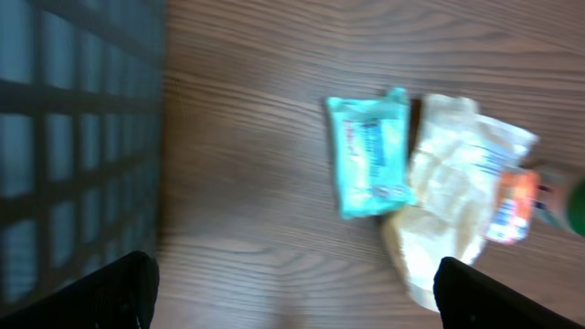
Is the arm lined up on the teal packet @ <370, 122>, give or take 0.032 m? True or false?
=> False
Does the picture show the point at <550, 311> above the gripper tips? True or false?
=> False.
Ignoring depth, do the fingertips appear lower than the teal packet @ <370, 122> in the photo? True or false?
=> True.
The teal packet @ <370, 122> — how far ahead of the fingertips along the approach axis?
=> Approx. 20.6 cm.
